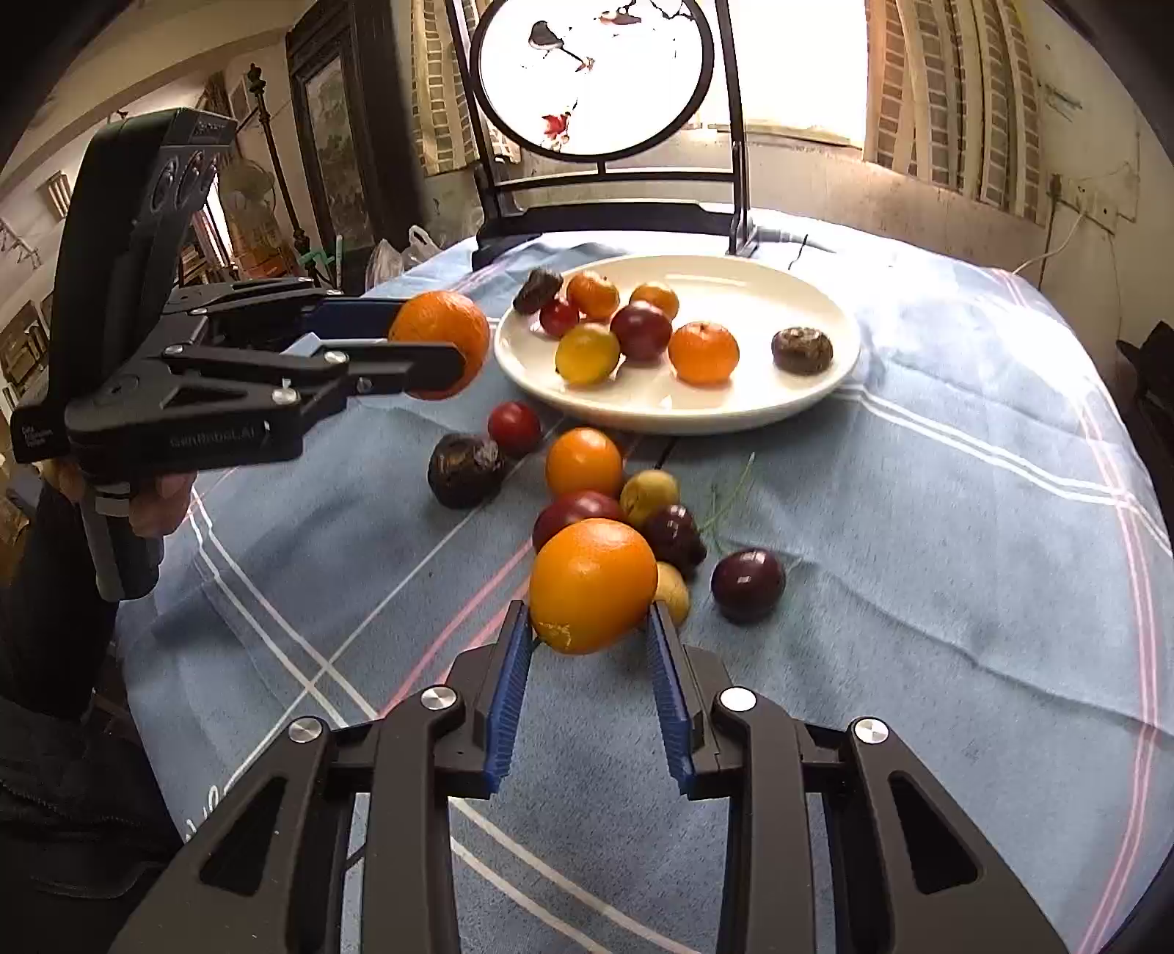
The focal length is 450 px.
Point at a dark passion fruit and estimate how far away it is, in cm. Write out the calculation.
Location: (467, 470)
Opposite edges: (445, 506), (487, 436)
Apparent span = √((487 - 445)² + (506 - 436)²) = 82 px
Physical span ≈ 4.5 cm
Depth = focal length · physical span / apparent span = 450 · 4.5 / 82 = 24.7 cm
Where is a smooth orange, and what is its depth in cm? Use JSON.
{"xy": [593, 585], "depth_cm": 10.6}
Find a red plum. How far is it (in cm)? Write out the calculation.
Location: (514, 428)
Opposite edges: (496, 407), (534, 450)
Apparent span = √((534 - 496)² + (450 - 407)²) = 57 px
Physical span ≈ 3.3 cm
Depth = focal length · physical span / apparent span = 450 · 3.3 / 57 = 26.1 cm
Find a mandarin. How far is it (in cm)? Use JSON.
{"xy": [584, 463], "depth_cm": 20.3}
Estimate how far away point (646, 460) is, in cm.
23.9
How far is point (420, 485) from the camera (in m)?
0.25
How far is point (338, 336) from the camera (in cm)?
16.3
